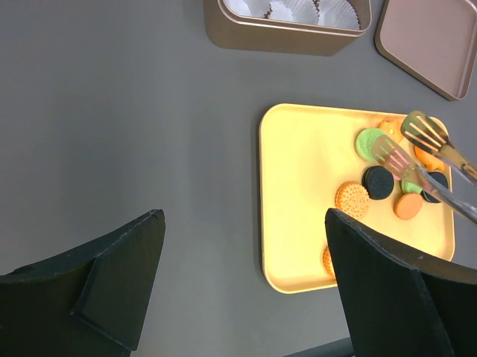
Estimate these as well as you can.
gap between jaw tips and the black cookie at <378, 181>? around 0.291 m
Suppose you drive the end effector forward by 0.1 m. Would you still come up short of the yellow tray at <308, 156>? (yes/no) yes
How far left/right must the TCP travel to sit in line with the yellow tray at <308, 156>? right 0.079 m
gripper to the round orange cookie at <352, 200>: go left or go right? right
